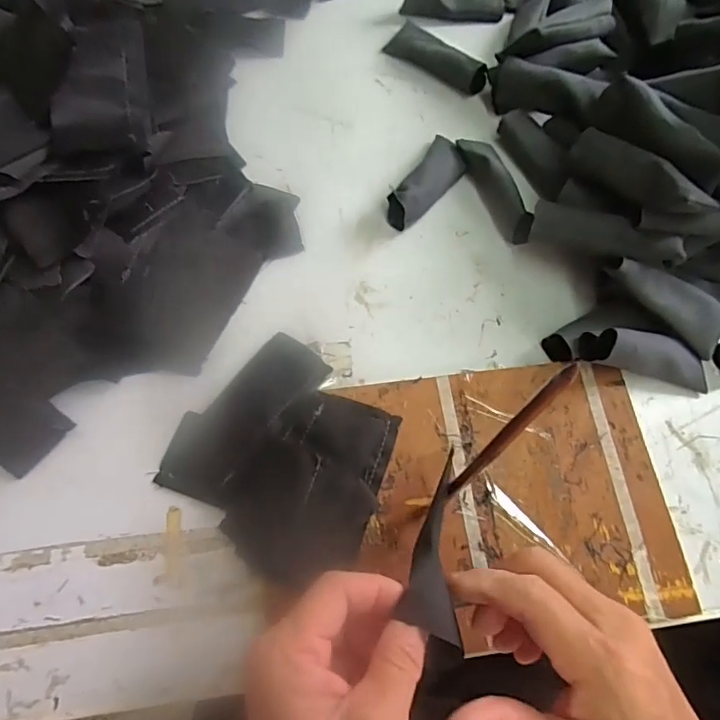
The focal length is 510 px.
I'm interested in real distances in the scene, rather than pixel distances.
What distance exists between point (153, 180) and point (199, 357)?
0.135m

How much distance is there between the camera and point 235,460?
34.7 cm

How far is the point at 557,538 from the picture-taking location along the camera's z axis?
0.334 metres

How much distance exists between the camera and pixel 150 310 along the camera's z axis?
1.219 ft

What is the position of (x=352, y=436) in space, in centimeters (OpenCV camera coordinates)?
(-0.5, 5.2, 34.2)

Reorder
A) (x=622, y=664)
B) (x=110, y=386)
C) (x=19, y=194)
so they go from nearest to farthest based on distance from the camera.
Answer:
(x=622, y=664) → (x=19, y=194) → (x=110, y=386)

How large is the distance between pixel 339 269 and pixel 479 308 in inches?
4.68

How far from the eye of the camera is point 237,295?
1.326 ft

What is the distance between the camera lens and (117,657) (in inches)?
12.35

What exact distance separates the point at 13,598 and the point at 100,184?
0.274 metres

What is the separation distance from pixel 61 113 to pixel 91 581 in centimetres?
30.3

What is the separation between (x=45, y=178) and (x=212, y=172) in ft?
0.425

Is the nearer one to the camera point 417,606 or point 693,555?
point 417,606

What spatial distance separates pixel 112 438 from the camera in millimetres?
356

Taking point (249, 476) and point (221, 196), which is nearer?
point (249, 476)

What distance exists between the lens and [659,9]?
44.8cm

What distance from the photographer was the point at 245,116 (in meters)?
0.480

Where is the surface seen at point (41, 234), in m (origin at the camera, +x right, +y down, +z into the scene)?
(-0.204, -0.080, 0.323)

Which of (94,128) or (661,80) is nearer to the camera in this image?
(94,128)

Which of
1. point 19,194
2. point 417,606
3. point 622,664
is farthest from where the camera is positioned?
point 19,194

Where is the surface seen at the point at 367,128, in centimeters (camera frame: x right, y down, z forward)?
(0.7, -22.0, 48.0)

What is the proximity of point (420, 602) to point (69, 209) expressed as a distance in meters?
0.316

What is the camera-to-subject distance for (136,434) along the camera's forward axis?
0.360m
